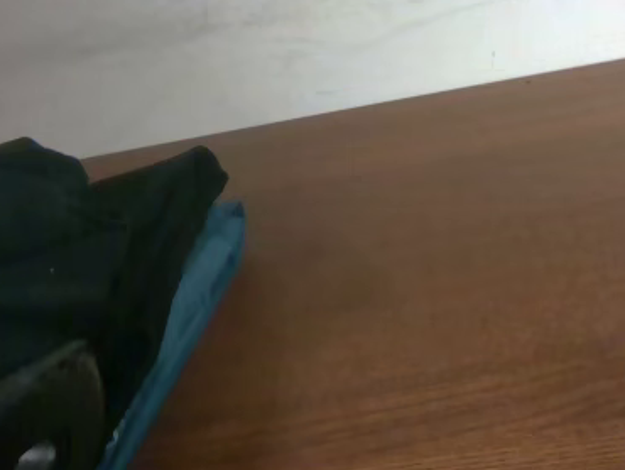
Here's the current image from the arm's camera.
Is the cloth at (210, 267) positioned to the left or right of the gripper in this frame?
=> left
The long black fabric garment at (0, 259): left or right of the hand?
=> I'd say left.
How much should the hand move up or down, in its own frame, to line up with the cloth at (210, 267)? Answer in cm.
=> The up/down offset of the cloth at (210, 267) from the tool axis, in gripper coordinates, is 15.0 centimetres down.
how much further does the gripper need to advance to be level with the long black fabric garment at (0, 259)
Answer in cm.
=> I'd say 10.6 centimetres.
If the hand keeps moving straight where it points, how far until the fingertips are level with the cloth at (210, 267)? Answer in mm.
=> Around 237 millimetres to go.
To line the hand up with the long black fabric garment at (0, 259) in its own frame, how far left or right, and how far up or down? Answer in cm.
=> It's 14.5 centimetres to the left and 5.2 centimetres down in the gripper's frame.
